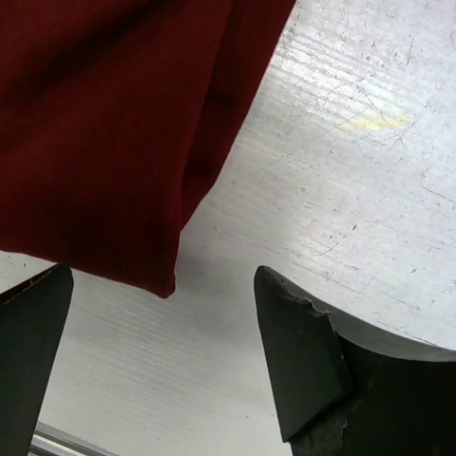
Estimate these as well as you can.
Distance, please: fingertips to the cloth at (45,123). Around 7.9 centimeters
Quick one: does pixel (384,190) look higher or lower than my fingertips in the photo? Higher
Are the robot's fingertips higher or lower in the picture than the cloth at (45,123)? Lower
